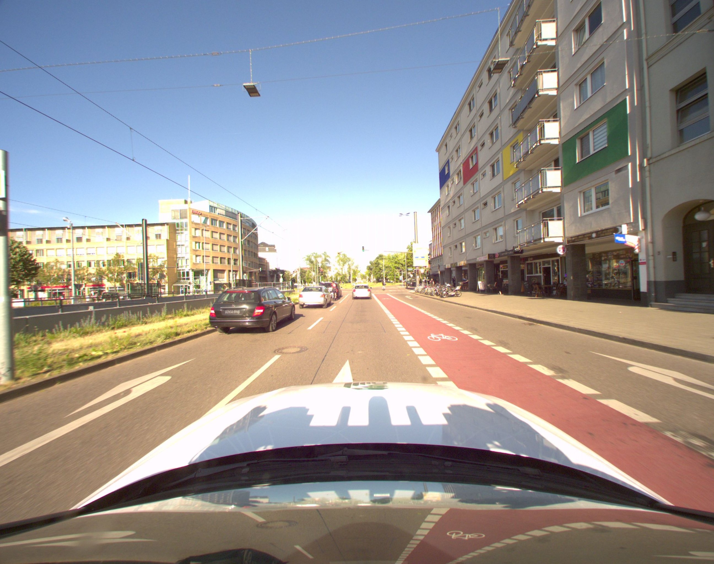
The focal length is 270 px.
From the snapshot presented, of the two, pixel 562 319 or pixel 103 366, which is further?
pixel 562 319

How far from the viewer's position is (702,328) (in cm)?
675

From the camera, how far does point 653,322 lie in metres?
7.71

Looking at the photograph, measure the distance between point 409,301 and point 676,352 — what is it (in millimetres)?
16350

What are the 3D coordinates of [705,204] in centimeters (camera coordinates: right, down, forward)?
(1300, -285, 1010)

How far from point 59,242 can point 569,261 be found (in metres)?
113

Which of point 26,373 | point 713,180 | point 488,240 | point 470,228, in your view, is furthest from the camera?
point 470,228

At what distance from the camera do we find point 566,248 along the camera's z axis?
1502cm

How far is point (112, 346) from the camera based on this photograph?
253 inches

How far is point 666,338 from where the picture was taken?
19.7 feet

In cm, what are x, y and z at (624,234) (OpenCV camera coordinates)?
(1184, -203, 1207)

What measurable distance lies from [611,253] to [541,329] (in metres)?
11.3

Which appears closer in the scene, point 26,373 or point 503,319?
point 26,373

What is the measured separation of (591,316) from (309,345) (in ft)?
32.5

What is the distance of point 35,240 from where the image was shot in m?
74.0

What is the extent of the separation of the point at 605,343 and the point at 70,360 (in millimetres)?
11525

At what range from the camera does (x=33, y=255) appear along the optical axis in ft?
91.7

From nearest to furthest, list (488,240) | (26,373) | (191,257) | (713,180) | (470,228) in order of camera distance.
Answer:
(26,373) → (713,180) → (488,240) → (470,228) → (191,257)

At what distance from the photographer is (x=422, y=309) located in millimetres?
14517

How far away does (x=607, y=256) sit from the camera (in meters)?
15.4

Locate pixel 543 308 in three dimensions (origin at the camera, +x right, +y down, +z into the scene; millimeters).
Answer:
(8368, 1275, 12343)

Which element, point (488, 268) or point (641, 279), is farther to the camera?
point (488, 268)

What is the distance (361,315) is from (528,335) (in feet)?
22.5
